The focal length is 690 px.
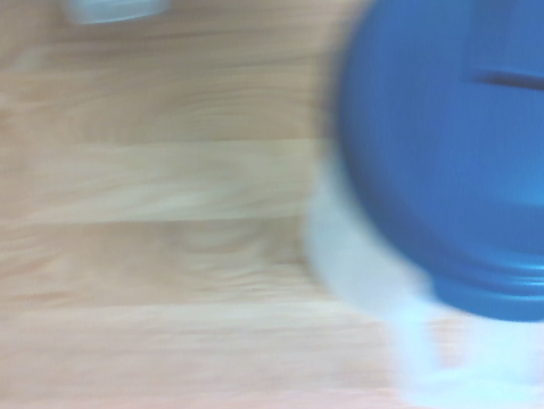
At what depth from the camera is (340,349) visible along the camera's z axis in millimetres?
407

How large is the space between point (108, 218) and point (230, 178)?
78mm

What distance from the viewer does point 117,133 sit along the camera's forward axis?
43.0 cm

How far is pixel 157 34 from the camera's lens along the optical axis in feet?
1.465

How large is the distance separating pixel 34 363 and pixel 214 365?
0.337ft

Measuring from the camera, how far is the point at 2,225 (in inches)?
16.28

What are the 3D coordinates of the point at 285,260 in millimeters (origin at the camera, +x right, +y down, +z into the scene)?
(8, 34, 417)

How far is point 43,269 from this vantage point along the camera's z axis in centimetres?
40.9

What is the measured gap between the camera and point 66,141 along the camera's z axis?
42.7cm

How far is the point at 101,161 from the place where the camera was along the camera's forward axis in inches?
16.76

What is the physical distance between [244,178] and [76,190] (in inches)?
4.05

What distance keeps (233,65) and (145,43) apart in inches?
2.35

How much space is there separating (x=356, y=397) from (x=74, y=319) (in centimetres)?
16.9

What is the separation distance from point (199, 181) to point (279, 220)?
2.16 inches

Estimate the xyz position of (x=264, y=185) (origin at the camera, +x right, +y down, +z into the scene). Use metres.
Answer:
(-0.005, -0.012, 0.427)

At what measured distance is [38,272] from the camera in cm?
40.8

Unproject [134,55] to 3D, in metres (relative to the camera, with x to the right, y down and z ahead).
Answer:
(-0.089, -0.097, 0.443)

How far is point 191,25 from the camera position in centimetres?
44.9
